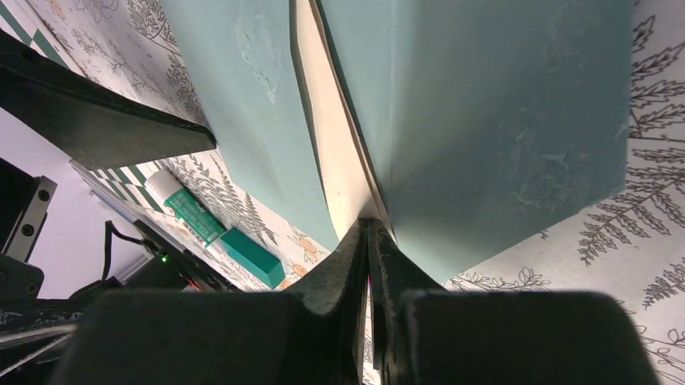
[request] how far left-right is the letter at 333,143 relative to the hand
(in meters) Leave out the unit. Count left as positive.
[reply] 0.012
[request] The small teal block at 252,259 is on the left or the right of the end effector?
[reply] left
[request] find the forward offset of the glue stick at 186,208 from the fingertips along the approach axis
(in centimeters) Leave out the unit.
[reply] 8.6
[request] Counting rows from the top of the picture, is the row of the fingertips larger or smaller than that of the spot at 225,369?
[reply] smaller
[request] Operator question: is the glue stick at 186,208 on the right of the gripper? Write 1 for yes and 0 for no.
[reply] 0
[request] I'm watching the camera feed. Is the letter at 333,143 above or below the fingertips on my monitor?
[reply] above
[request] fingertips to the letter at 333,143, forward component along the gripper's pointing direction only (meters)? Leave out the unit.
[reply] 0.015
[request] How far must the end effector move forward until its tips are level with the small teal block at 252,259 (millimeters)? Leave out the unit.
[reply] 46
